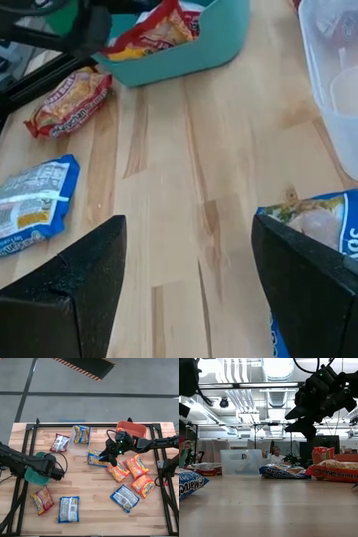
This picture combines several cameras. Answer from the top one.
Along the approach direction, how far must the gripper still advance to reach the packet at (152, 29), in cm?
27.3cm
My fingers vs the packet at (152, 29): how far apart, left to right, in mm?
24mm to the left
